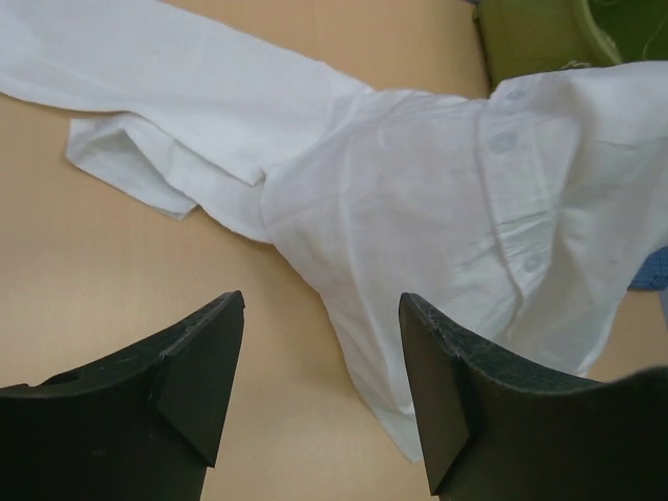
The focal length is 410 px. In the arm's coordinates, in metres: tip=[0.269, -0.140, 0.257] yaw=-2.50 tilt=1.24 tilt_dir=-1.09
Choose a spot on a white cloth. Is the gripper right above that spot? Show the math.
White cloth: pixel (514, 208)
Spot straight below the gripper: (214, 352)
Error right in the picture ≈ 0.151 m
Error up in the picture ≈ 0.080 m
Picture right, in the arm's axes = (cos(yaw), sin(yaw)) = (cos(-2.50), sin(-2.50)) = (-0.801, -0.598)
Picture up, in the arm's axes = (-sin(yaw), cos(yaw)) = (0.598, -0.801)
Move = error right * picture right + error up * picture up = 0.151 * (-0.801, -0.598) + 0.080 * (0.598, -0.801) = (-0.073, -0.154) m
New position = tip + move = (0.269, -0.140) + (-0.073, -0.154) = (0.196, -0.294) m
Distance to move = sqrt((-0.073)^2 + (-0.154)^2) = 0.170 m
Lined up (within 0.02 m)? 0.170 >= 0.02, so no
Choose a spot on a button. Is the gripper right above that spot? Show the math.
Button: pixel (534, 261)
Spot straight below the gripper: (214, 352)
Error right in the picture ≈ 0.180 m
Error up in the picture ≈ 0.052 m
Picture right, in the arm's axes = (cos(yaw), sin(yaw)) = (cos(-2.50), sin(-2.50)) = (-0.801, -0.598)
Picture up, in the arm's axes = (-sin(yaw), cos(yaw)) = (0.598, -0.801)
Move = error right * picture right + error up * picture up = 0.180 * (-0.801, -0.598) + 0.052 * (0.598, -0.801) = (-0.113, -0.149) m
New position = tip + move = (0.269, -0.140) + (-0.113, -0.149) = (0.156, -0.289) m
Distance to move = sqrt((-0.113)^2 + (-0.149)^2) = 0.187 m
Lined up (within 0.02 m)? 0.187 >= 0.02, so no
